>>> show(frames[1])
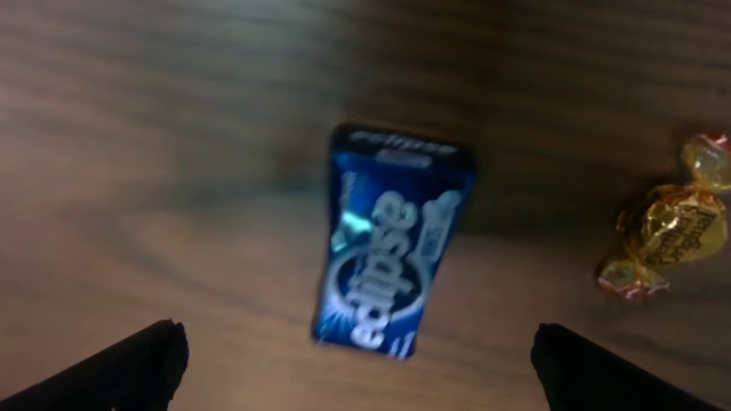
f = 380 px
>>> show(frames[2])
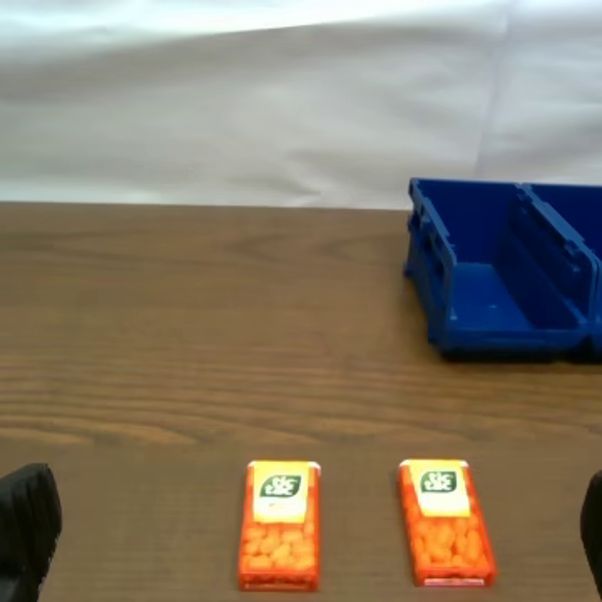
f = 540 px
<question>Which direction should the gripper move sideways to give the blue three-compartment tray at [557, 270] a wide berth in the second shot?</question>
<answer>Left.</answer>
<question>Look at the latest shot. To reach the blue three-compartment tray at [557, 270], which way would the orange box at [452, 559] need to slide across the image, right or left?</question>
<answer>Right.</answer>
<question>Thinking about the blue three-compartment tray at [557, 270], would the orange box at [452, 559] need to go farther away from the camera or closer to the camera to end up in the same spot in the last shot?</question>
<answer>Farther.</answer>
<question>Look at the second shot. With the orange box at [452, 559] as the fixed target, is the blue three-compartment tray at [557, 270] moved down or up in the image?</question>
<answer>Down.</answer>
